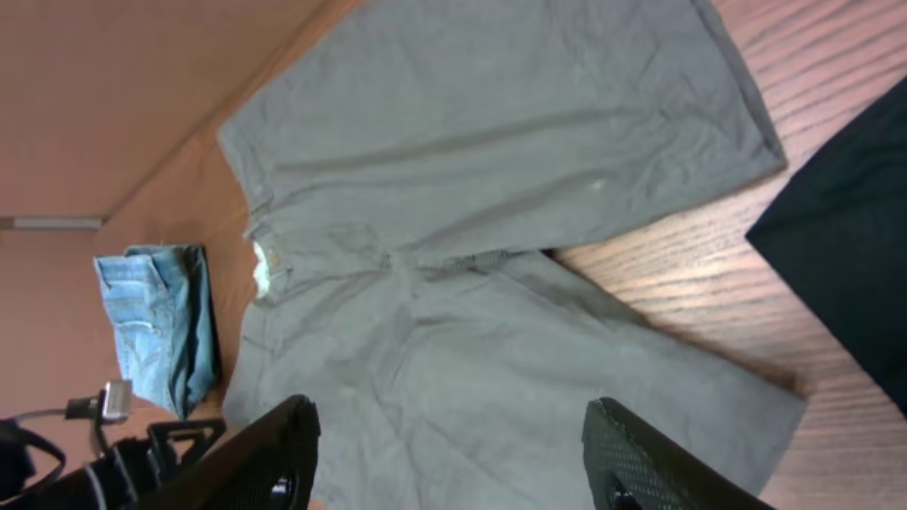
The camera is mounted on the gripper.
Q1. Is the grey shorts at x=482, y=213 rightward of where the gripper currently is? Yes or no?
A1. yes

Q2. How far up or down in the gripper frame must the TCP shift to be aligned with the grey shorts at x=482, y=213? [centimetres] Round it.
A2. down by 6 cm

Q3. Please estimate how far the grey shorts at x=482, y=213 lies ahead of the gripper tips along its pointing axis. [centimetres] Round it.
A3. 29 cm

